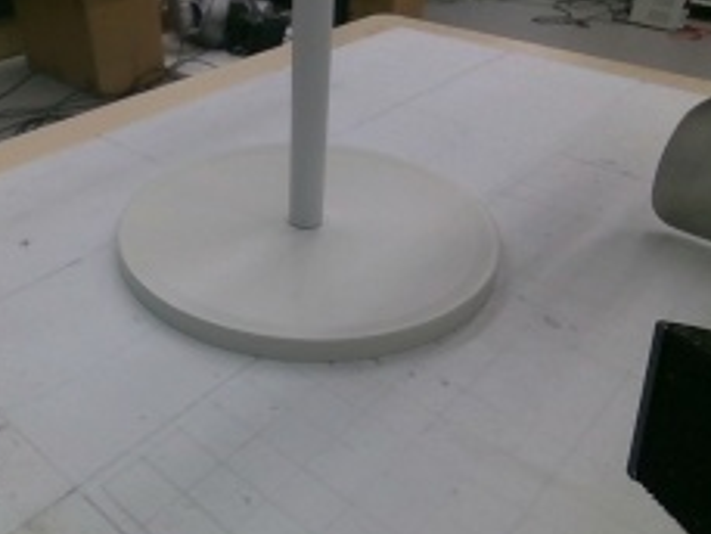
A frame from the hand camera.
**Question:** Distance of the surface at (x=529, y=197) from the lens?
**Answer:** Looks like 0.450 m.

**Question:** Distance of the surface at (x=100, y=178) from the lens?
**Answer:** Looks like 0.431 m.

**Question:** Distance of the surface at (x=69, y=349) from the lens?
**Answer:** Looks like 0.292 m.

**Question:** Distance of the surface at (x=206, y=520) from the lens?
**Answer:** Looks like 0.227 m.

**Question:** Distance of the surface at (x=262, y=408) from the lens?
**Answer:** Looks like 0.275 m.

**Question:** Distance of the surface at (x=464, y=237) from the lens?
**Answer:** Looks like 0.381 m.

